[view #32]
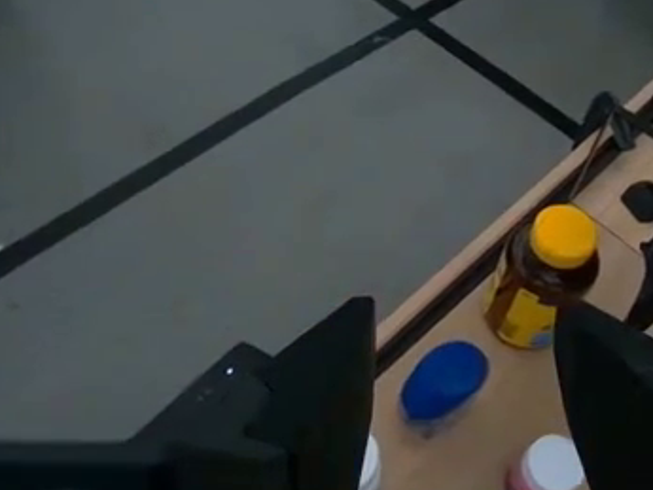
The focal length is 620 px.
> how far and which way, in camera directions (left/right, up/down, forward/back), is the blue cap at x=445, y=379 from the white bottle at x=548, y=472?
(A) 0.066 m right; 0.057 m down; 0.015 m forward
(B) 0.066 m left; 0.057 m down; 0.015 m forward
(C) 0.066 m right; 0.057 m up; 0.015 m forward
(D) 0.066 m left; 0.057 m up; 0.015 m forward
(D)
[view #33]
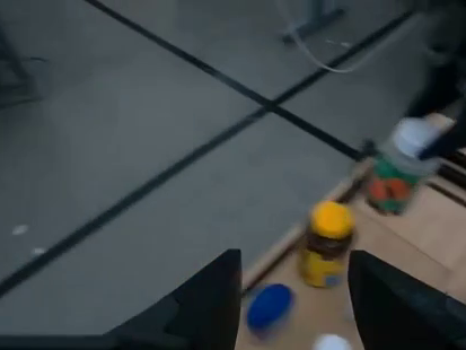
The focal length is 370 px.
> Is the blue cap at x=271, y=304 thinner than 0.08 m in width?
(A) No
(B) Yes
(B)
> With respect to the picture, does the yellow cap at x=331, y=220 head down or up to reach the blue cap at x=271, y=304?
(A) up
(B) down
(B)
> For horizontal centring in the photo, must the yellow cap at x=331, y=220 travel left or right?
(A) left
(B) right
(A)
